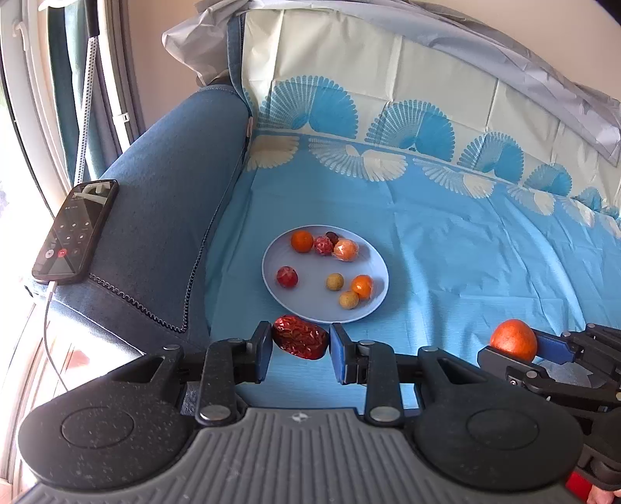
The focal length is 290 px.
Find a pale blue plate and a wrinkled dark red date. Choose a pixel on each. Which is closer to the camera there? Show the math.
Pale blue plate: at (272, 271), depth: about 44.5 cm
Wrinkled dark red date: at (300, 342), depth: about 13.5 cm
Depths: 13.5 < 44.5
Closer: wrinkled dark red date
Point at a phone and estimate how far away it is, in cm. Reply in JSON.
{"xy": [76, 231], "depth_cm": 25.2}
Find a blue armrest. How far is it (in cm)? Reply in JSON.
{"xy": [163, 202], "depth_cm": 34.2}
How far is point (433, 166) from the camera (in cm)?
73.9
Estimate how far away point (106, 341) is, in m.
0.243
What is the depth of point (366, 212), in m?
0.584
